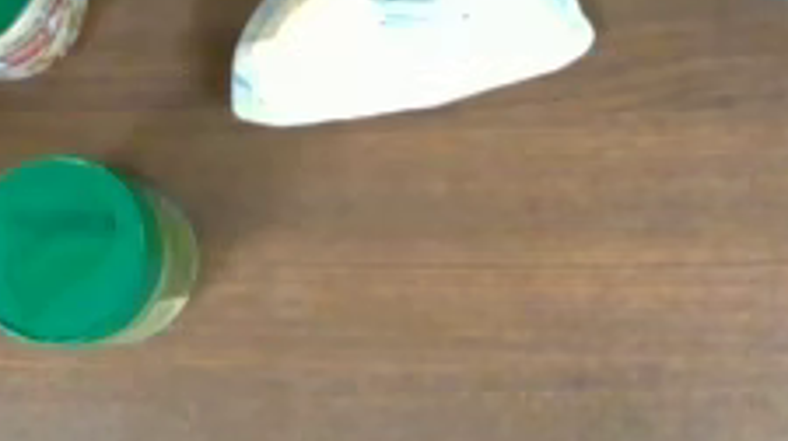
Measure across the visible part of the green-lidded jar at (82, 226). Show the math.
Real span ≈ 6.3 cm
Endpoints: (82, 159), (82, 344)
Span in the image = 344 - 159 = 185 px
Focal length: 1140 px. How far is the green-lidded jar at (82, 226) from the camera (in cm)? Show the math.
Distance from the camera = focal length × real span / span in the image = 1140 × 6.3 / 185 = 38.8 cm
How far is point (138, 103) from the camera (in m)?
0.483
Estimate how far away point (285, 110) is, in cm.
44.8
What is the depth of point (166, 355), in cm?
46.4
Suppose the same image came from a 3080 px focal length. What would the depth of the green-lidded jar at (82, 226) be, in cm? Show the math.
Distance from the camera = focal length × real span / span in the image = 3080 × 6.3 / 185 = 104.9 cm
